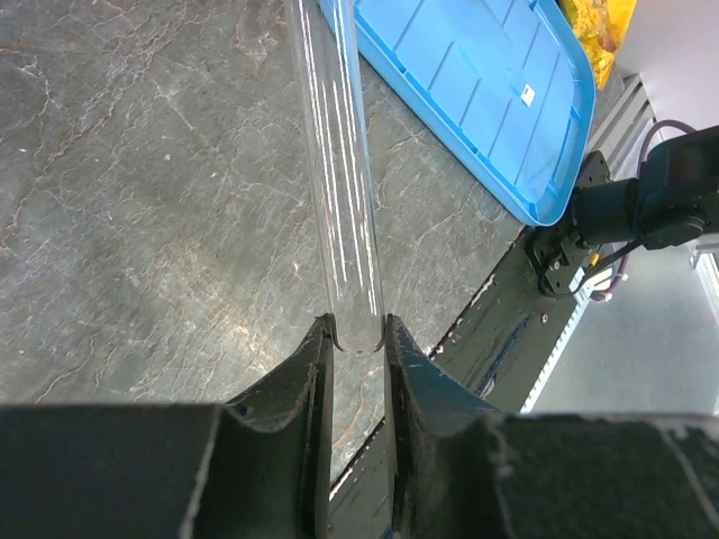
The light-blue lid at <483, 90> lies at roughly 0.40 meters from the camera.
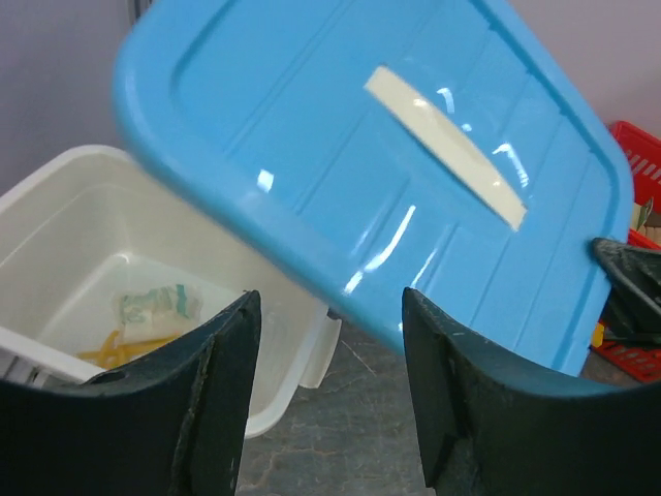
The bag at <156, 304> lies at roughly 0.55 meters from the camera.
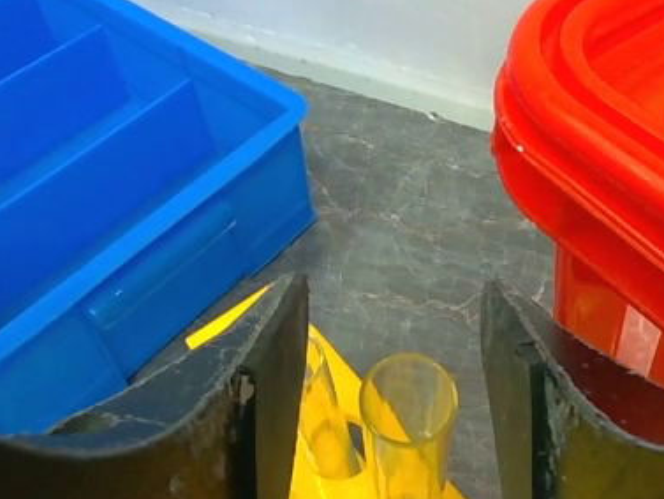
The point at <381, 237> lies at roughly 0.39 meters from the camera.
